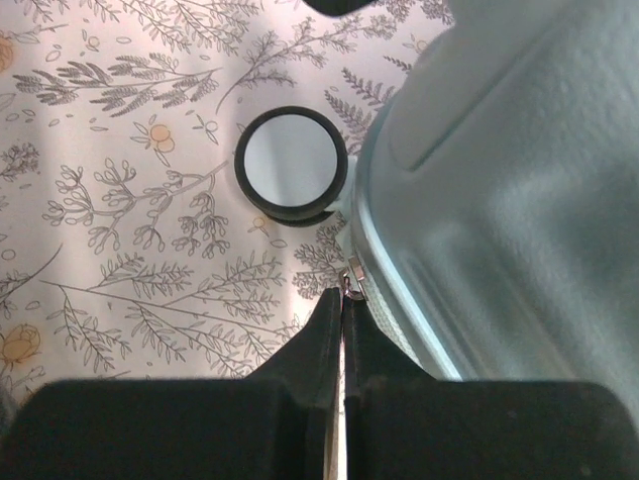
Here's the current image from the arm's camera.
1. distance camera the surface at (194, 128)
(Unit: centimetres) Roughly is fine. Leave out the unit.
26
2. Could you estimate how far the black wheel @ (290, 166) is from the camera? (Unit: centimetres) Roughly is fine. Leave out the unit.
21
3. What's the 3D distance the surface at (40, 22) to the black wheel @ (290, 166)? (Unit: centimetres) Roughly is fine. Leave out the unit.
18
